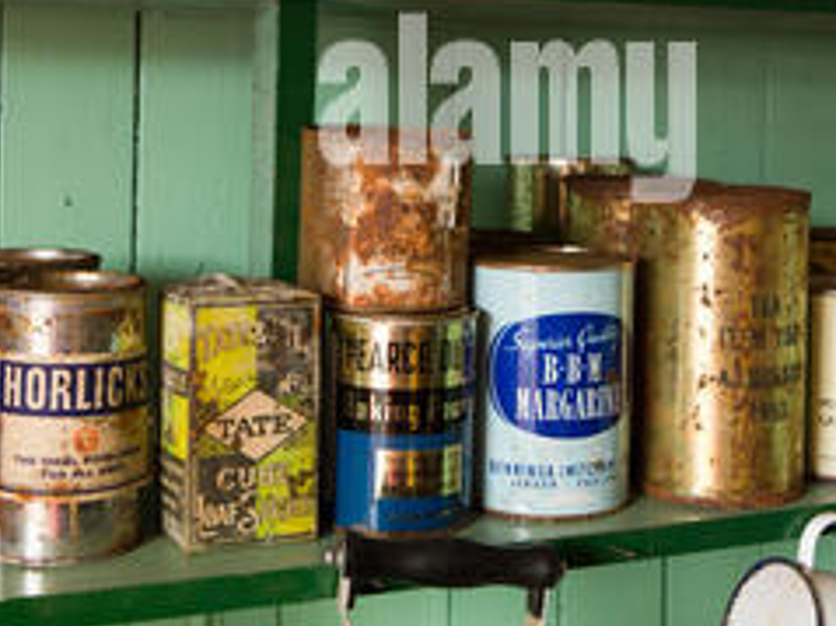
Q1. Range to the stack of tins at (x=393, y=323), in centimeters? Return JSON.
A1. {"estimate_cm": 112}

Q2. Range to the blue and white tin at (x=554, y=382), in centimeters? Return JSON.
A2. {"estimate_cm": 116}

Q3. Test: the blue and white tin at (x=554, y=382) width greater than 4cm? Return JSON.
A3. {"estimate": true}

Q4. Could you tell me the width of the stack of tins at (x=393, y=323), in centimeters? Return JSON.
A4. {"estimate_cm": 9}

